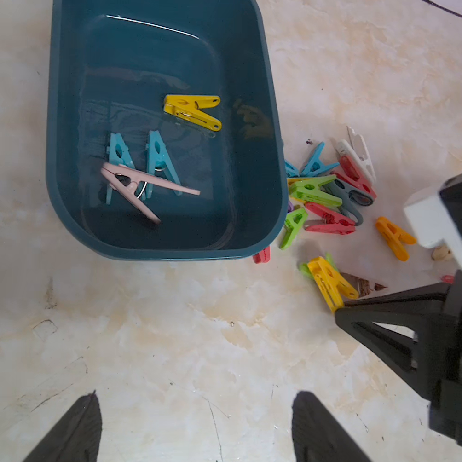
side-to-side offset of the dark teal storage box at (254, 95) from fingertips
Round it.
right: 0.05m
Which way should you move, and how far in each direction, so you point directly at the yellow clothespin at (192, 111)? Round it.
right: 0.00m, then up: 0.06m
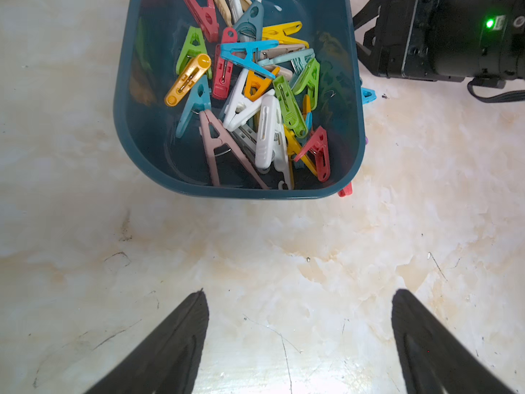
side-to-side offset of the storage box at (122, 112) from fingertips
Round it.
left: 0.09m
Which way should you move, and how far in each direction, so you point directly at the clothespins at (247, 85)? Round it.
left: 0.04m, then up: 0.06m
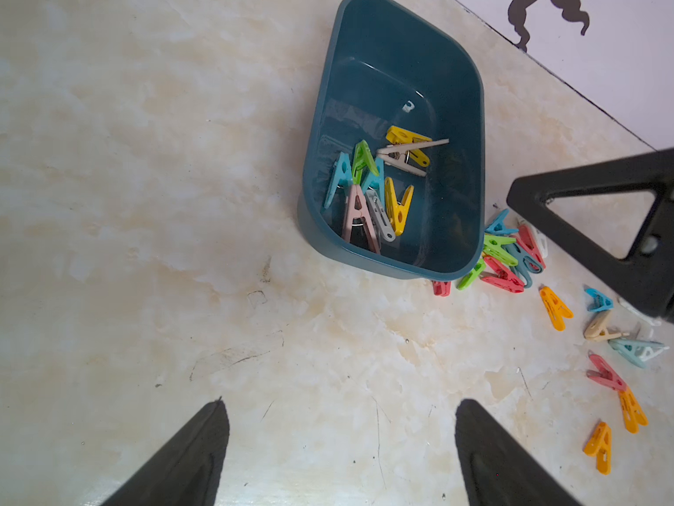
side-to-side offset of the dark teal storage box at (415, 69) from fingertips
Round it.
right: 0.09m
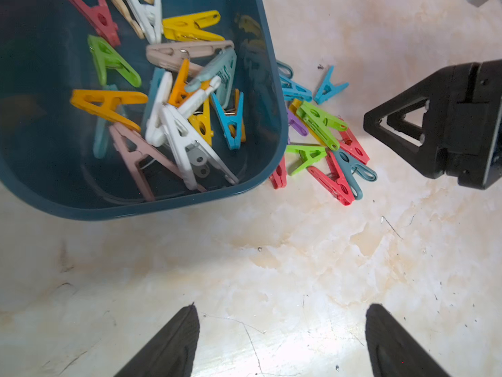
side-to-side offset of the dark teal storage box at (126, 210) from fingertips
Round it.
left: 0.08m
